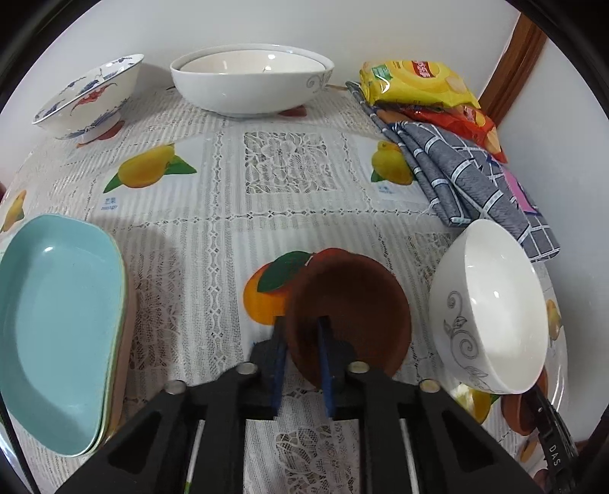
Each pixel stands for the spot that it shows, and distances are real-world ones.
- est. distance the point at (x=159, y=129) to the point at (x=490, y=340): 40 cm
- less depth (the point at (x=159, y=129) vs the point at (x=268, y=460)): the point at (x=268, y=460)
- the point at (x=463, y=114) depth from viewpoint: 26 cm
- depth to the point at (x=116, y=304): 9 cm
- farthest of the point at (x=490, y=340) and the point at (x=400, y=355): the point at (x=490, y=340)
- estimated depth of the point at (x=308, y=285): 11 cm
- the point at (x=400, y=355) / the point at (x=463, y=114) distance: 39 cm
